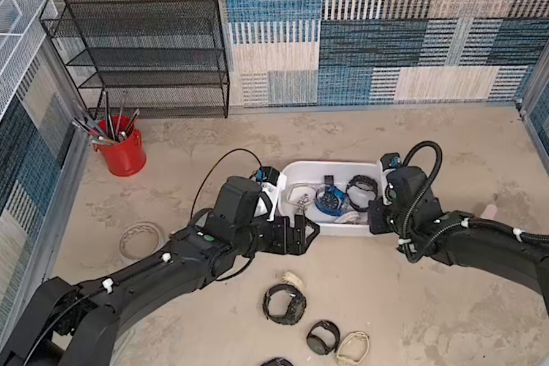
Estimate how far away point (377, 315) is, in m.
0.891
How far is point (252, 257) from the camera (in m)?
0.774
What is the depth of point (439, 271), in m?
0.946
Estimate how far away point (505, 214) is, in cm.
103.4
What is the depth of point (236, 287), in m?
0.931
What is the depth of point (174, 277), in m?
0.569
